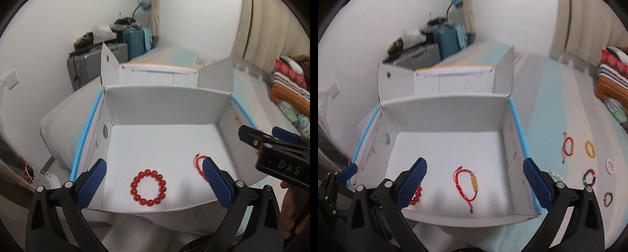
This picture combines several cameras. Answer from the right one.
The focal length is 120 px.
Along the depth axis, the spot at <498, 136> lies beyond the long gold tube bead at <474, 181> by 8 cm.
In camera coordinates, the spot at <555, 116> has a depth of 37 cm.
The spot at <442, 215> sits 18 cm from the camera.
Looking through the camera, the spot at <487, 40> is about 101 cm away.
